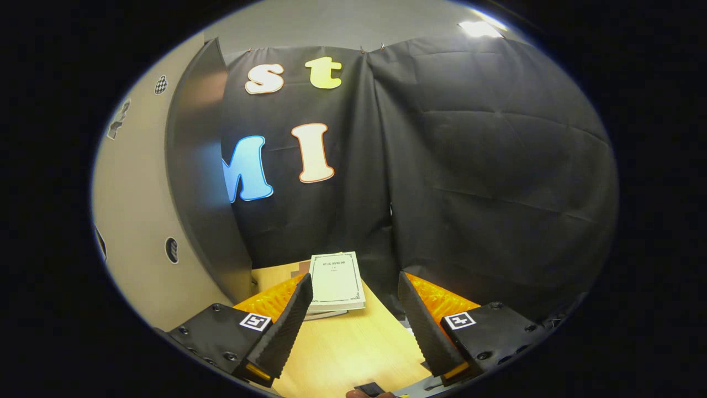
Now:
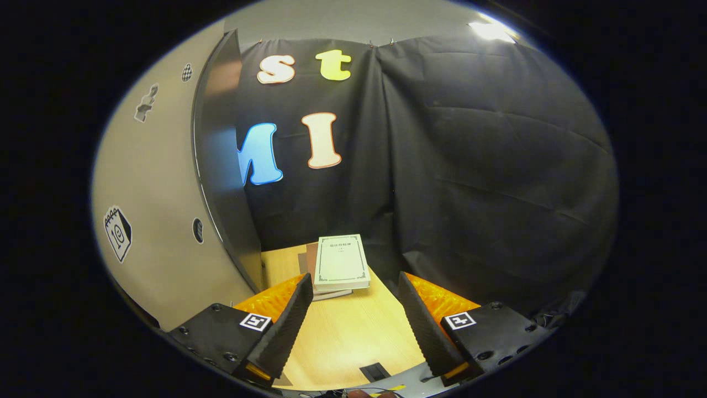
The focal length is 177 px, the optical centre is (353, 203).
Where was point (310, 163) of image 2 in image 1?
[302, 178]
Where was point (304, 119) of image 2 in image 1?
[293, 131]
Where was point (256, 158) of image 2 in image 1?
[244, 173]
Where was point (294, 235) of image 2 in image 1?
[287, 253]
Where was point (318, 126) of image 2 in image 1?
[309, 138]
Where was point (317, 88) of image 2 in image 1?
[307, 97]
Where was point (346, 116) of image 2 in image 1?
[338, 126]
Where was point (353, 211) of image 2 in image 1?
[348, 227]
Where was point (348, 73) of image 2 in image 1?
[339, 80]
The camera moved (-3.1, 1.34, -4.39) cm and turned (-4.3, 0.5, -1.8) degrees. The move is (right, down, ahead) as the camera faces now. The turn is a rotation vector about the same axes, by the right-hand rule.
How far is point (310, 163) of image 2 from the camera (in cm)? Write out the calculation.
In image 1: (302, 178)
Lens distortion: small
Corrected for the turn = (302, 178) rotated by (4.3, -0.5, 1.8) degrees = (301, 163)
Parallax in x = 301 - 310 = -9 px, too small to triangulate
Depth by eye ≈ 77.1 cm
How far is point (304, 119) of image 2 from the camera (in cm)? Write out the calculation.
In image 1: (293, 131)
Lens distortion: too large to triangulate
Depth by eye ≈ 69.9 cm
